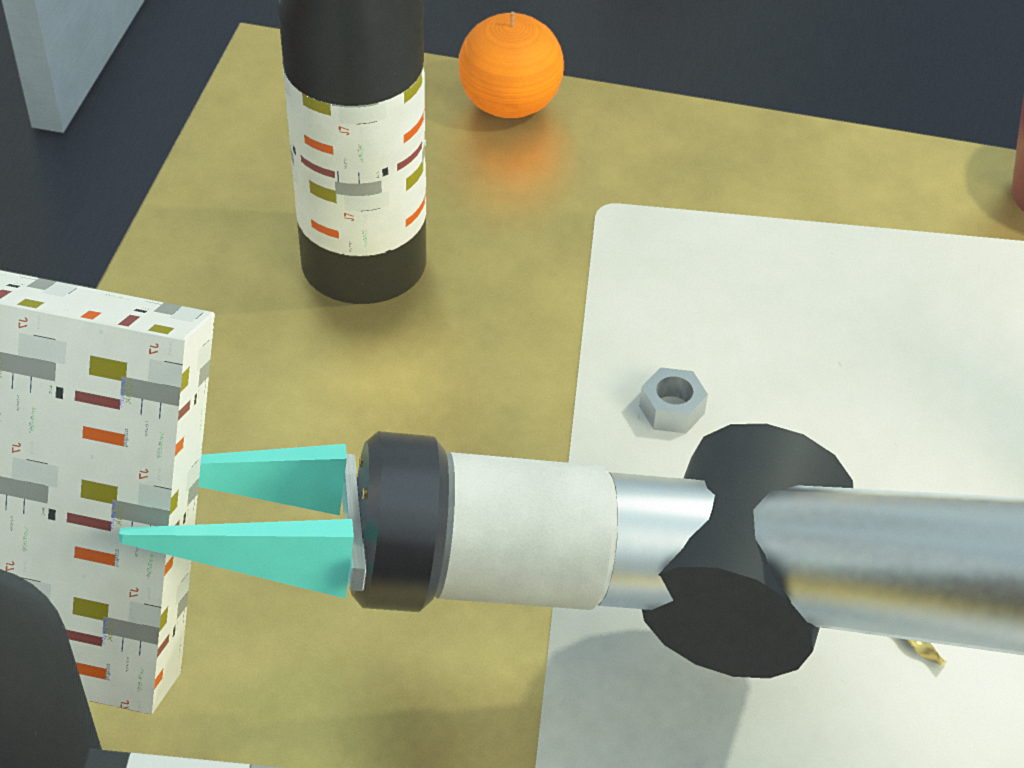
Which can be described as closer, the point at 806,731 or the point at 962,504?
the point at 962,504

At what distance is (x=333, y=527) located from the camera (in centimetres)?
72.1

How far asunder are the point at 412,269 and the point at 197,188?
0.16 m

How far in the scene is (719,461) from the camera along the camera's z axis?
0.79 metres

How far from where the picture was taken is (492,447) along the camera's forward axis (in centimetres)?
95.1

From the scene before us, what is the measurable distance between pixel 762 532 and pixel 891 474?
0.22m

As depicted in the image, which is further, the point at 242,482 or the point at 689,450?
the point at 689,450

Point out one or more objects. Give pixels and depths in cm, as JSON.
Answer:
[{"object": "nut", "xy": [673, 387], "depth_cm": 97.2}]

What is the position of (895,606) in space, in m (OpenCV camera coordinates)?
(0.154, 0.089, 0.692)

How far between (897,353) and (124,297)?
477mm

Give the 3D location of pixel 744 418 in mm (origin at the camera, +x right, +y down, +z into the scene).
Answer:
(130, 19, 968)

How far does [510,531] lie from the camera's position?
743 millimetres

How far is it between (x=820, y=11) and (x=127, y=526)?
1875 millimetres

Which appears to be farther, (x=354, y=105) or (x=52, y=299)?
(x=354, y=105)

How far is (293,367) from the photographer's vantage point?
986 mm

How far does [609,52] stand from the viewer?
233.2cm

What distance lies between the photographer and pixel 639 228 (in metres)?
1.07

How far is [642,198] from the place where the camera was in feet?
3.57
